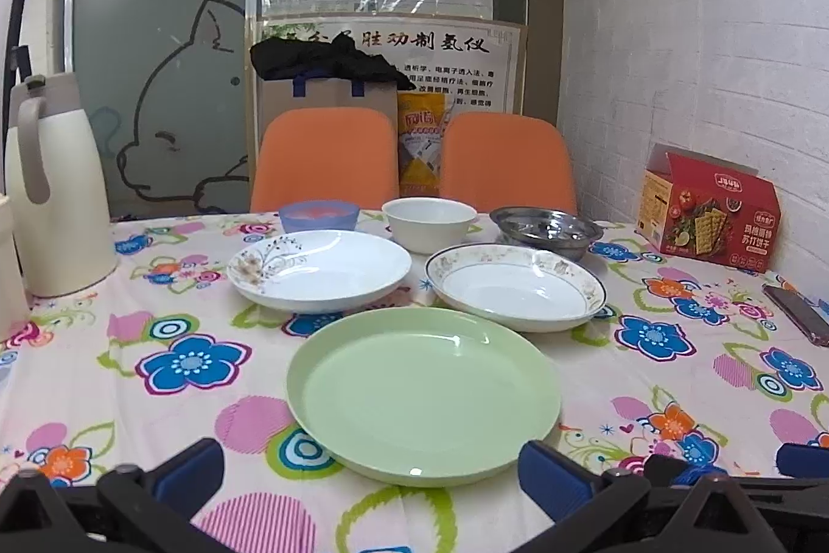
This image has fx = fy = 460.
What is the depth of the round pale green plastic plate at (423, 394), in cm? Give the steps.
Actual span ≈ 18.2 cm
Edge pixels: (286, 379), (559, 415)
Apparent span = sqrt((559 - 286)^2 + (415 - 379)^2) = 275 px
Depth = focal length * actual span / apparent span = 460 * 18.2 / 275 = 30.4 cm
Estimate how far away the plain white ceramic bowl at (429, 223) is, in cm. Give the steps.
Actual span ≈ 9.4 cm
Edge pixels: (390, 226), (470, 226)
Apparent span = 470 - 390 = 80 px
Depth = focal length * actual span / apparent span = 460 * 9.4 / 80 = 54.0 cm
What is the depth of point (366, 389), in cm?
31.7
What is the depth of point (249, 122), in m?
1.452
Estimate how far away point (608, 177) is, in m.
1.137
